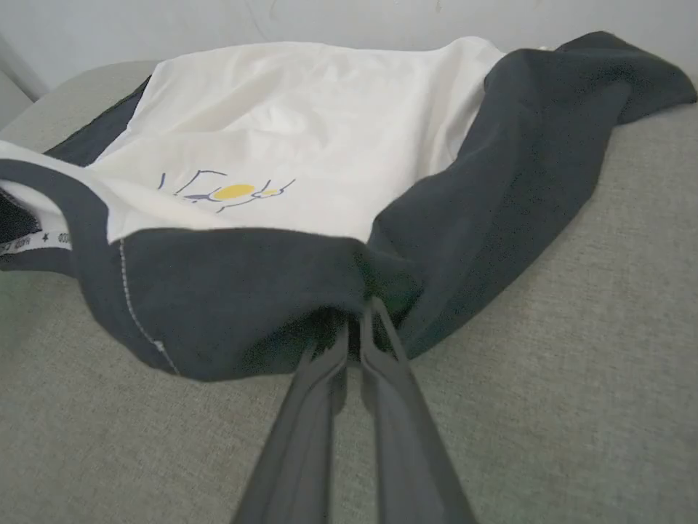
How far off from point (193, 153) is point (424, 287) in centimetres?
22.1

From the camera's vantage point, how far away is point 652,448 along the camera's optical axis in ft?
0.437

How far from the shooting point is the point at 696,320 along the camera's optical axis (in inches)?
6.20

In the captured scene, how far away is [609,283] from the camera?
0.572ft

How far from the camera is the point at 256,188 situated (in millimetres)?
247

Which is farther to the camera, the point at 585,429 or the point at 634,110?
the point at 634,110

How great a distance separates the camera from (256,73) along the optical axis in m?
0.333

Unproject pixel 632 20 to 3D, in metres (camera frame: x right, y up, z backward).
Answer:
(0.287, 0.245, -0.342)

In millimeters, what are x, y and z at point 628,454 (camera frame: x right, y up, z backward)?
(109, -75, -134)

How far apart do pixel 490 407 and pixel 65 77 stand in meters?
0.964

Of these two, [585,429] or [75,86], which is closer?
[585,429]

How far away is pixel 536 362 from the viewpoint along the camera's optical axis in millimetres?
158

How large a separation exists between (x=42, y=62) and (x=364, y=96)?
80.0cm

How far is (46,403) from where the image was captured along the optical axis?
19.1cm

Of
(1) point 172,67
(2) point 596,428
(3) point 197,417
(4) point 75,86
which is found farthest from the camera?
(4) point 75,86

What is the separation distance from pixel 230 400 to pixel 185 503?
0.143 feet

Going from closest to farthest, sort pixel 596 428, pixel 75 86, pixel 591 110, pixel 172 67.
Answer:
1. pixel 596 428
2. pixel 591 110
3. pixel 172 67
4. pixel 75 86

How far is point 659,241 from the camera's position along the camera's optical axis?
0.603 ft

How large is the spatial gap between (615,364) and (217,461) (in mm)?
180

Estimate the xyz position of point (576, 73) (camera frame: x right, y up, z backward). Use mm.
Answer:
(155, 129, -238)

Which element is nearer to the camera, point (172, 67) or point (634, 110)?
point (634, 110)

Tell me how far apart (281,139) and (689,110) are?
290 millimetres

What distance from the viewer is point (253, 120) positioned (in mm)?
300
